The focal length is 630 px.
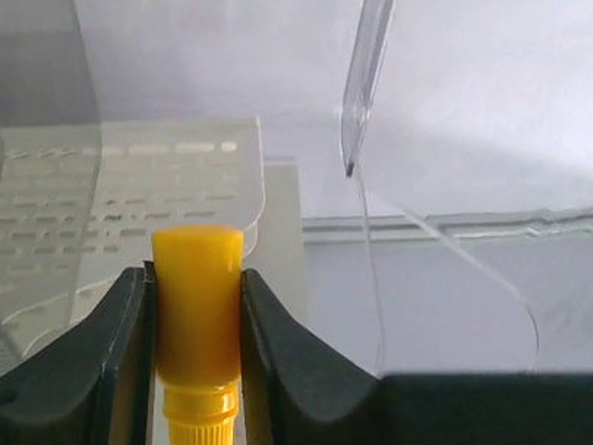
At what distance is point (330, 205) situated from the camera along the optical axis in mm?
807

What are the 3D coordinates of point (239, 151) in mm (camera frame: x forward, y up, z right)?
(442, 50, -41)

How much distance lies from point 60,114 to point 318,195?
17.27 inches

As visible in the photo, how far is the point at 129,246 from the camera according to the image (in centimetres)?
40.4

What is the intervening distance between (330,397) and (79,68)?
1.060 feet

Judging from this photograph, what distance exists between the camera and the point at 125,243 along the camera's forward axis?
404 millimetres

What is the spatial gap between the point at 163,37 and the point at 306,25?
0.372 ft

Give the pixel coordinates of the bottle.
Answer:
(196, 325)

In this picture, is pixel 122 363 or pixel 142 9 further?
pixel 142 9

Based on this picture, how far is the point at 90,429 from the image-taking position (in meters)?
0.07

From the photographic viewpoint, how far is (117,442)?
0.09m

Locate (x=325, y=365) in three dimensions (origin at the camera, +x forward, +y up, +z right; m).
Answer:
(0.088, -0.019, 0.004)

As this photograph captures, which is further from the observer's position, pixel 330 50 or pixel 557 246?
pixel 557 246

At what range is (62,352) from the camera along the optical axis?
0.289 feet

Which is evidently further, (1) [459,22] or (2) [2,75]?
(1) [459,22]

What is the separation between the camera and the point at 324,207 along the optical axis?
81.1 cm

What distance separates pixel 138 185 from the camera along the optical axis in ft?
1.37

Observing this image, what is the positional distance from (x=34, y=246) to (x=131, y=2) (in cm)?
21.3
